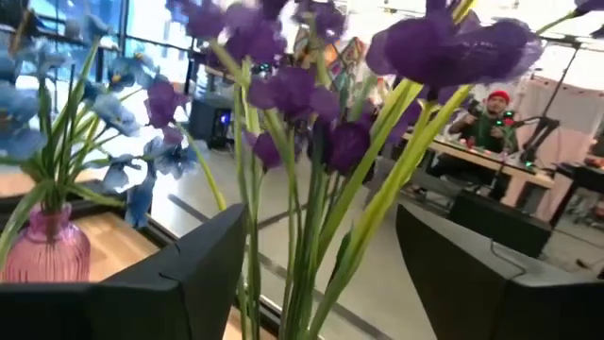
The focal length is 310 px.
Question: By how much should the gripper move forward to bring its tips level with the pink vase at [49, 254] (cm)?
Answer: 11.5

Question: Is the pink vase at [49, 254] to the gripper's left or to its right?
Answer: left

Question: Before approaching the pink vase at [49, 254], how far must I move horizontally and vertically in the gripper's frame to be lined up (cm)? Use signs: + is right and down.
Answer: -22.1, 10.2

